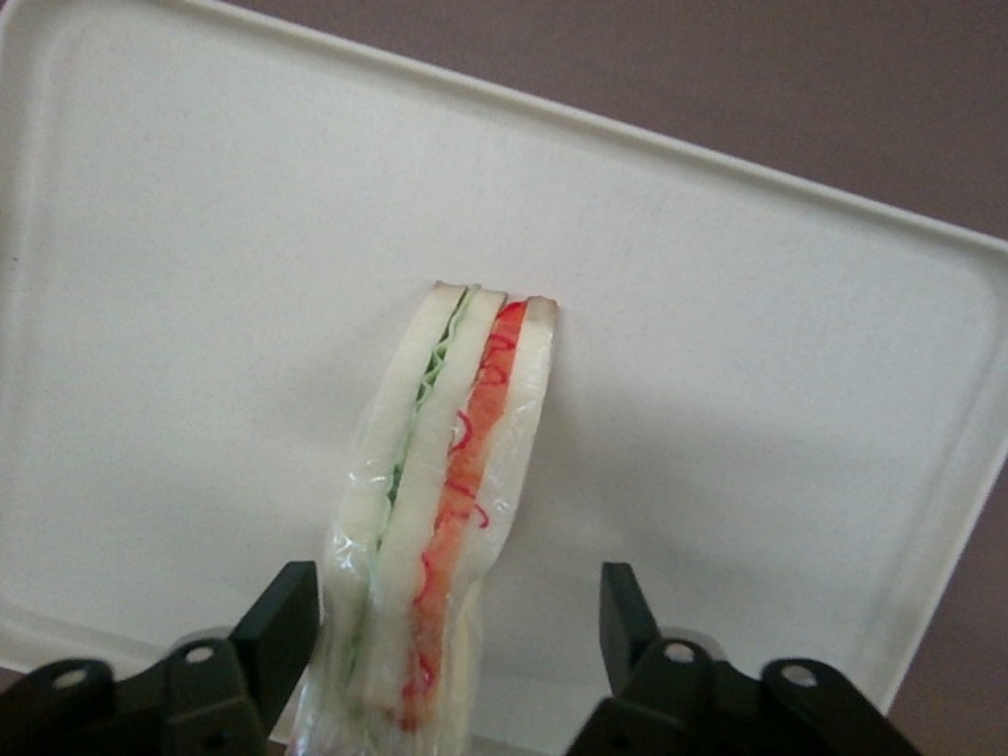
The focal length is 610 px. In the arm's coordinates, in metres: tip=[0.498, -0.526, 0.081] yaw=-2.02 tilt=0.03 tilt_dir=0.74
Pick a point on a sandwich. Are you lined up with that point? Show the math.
Sandwich: at (446, 506)
Where the gripper would land: (463, 581)
Gap right in the image ≈ -0.005 m
Gap up in the image ≈ 0.018 m
Image right, in the arm's axes = (cos(yaw), sin(yaw)) = (cos(-2.02), sin(-2.02)) = (-0.434, -0.901)
Image up, in the arm's axes = (-sin(yaw), cos(yaw)) = (0.901, -0.434)
Move = gap right × image right + gap up × image up = -0.005 × (-0.434, -0.901) + 0.018 × (0.901, -0.434) = (0.018, -0.003) m
New position = tip + move = (0.498, -0.526) + (0.018, -0.003) = (0.516, -0.529) m
Distance to move = √(0.018² + (-0.003)²) = 0.018 m
Lined up (within 0.02 m)? 0.018 < 0.02, so yes
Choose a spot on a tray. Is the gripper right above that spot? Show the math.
Tray: at (758, 410)
Where the gripper would land: (463, 581)
Gap right in the image ≈ 0.105 m
Gap up in the image ≈ 0.032 m
Image right, in the arm's axes = (cos(yaw), sin(yaw)) = (cos(-2.02), sin(-2.02)) = (-0.434, -0.901)
Image up, in the arm's axes = (-sin(yaw), cos(yaw)) = (0.901, -0.434)
Move = gap right × image right + gap up × image up = 0.105 × (-0.434, -0.901) + 0.032 × (0.901, -0.434) = (-0.017, -0.108) m
New position = tip + move = (0.498, -0.526) + (-0.017, -0.108) = (0.481, -0.634) m
Distance to move = √((-0.017)² + (-0.108)²) = 0.109 m
Lined up (within 0.02 m)? 0.109 ≥ 0.02, so no
